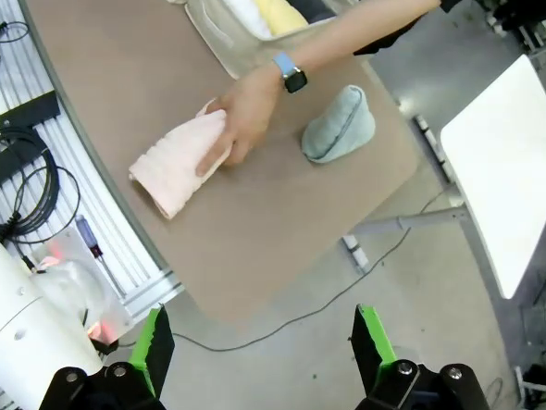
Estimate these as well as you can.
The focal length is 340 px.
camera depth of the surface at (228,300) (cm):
53.4
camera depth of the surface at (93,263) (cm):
57.2
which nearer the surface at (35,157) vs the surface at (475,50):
surface at (35,157)
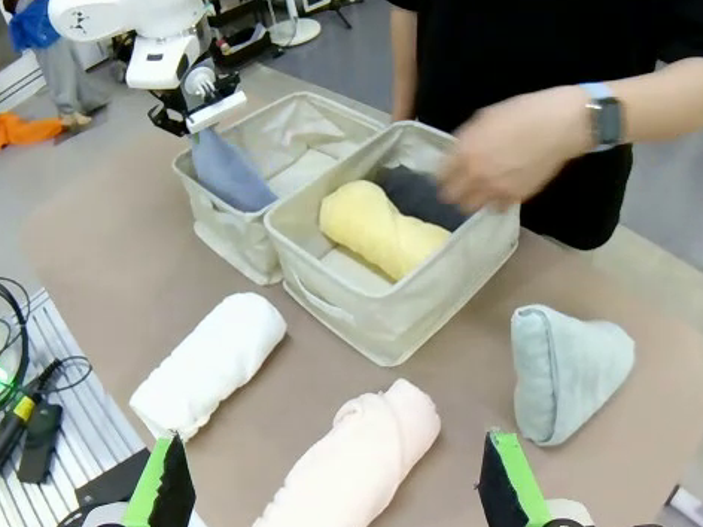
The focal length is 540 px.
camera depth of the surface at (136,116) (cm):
302.7
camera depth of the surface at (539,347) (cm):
45.7
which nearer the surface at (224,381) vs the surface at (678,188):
surface at (224,381)
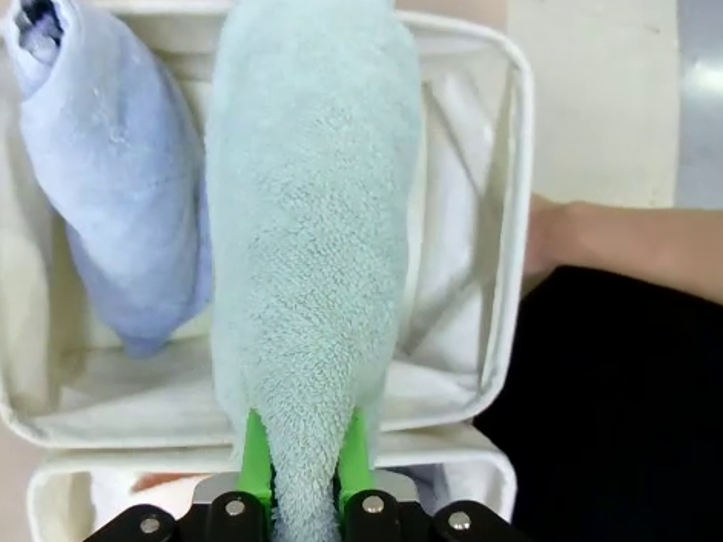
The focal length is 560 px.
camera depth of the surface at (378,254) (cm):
14.7
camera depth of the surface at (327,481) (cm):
11.7
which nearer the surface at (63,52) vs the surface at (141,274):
surface at (63,52)
